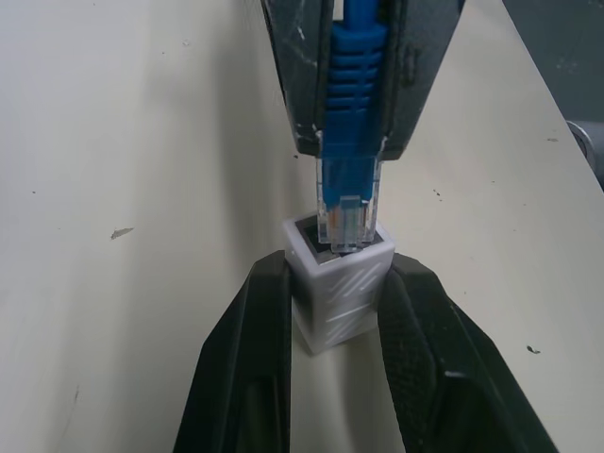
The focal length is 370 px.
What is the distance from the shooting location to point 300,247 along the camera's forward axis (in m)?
0.080

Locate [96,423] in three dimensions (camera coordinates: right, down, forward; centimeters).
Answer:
(-5.1, 4.8, 9.1)

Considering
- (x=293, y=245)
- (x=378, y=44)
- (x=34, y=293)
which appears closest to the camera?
(x=378, y=44)

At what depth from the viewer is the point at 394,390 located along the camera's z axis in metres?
0.078

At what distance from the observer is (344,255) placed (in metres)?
0.079

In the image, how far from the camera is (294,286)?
8.7cm

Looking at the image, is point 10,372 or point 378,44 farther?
point 10,372

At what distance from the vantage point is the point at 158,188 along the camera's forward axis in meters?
0.124

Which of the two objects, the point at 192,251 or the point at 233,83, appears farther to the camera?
the point at 233,83

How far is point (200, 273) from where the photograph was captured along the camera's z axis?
11.1cm

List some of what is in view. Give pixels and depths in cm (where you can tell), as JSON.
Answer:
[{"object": "small clear plug", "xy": [348, 214]}, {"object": "white coupler", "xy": [339, 286], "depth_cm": 8.1}]

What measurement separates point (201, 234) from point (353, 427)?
0.228 ft

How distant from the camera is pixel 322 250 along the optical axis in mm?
80

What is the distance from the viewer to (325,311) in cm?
8.6

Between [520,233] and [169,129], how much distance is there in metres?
0.128

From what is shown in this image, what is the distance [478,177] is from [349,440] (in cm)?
9.7

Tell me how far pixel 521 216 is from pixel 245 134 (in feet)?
0.331

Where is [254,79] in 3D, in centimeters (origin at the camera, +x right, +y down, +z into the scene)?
(-1.9, -6.1, 15.2)
